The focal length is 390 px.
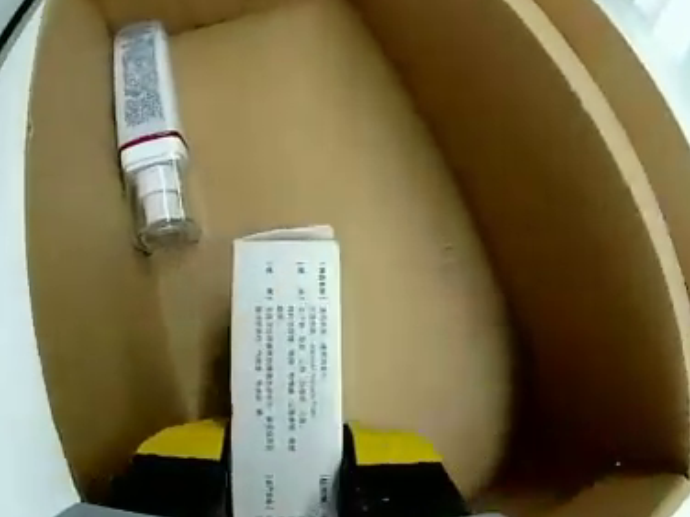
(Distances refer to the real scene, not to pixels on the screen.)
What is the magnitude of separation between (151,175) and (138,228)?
0.022 meters

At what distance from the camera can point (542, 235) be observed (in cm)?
13.4

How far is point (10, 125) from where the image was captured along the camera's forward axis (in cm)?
15.9

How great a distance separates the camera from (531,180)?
0.131 meters

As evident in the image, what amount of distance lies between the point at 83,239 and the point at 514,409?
181 mm

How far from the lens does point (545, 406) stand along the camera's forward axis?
147 mm

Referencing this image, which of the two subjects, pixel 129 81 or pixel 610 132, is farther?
pixel 129 81

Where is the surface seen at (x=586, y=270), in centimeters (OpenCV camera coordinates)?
(8.4, 0.5, 11.5)

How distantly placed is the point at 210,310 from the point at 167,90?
0.097 m

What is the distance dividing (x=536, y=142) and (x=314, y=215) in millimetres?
95

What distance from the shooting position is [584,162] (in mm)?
104

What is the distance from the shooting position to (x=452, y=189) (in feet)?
0.585

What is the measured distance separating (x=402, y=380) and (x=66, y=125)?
0.508ft

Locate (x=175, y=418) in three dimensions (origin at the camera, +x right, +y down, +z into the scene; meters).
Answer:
(-0.061, 0.061, 0.125)

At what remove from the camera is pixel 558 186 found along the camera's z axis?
0.388ft

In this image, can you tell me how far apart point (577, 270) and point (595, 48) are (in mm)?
181

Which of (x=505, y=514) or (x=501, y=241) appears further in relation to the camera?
(x=501, y=241)

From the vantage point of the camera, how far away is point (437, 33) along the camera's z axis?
149mm

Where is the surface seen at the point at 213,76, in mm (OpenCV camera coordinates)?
(-66, -95, 177)

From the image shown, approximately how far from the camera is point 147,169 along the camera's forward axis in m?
0.135
